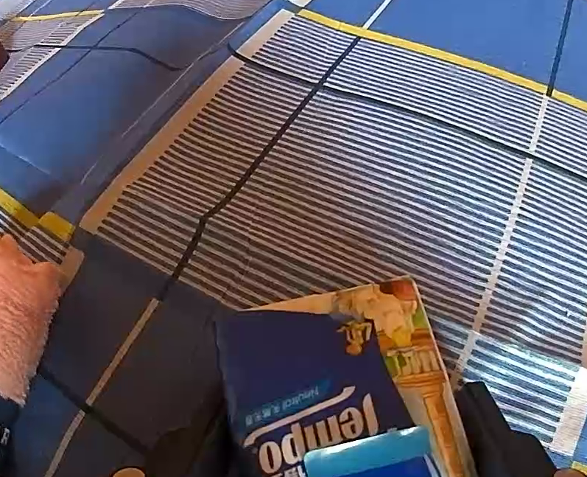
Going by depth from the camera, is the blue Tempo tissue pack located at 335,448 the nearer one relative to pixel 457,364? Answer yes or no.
Yes.

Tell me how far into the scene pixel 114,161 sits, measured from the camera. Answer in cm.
I'd say 18.7 centimeters.

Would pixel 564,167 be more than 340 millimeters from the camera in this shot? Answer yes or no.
No.

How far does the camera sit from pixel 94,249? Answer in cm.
It's 16.1 centimeters away.

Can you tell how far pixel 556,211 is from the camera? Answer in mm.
Depth: 144 millimeters.

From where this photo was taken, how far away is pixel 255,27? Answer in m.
About 0.222 meters.

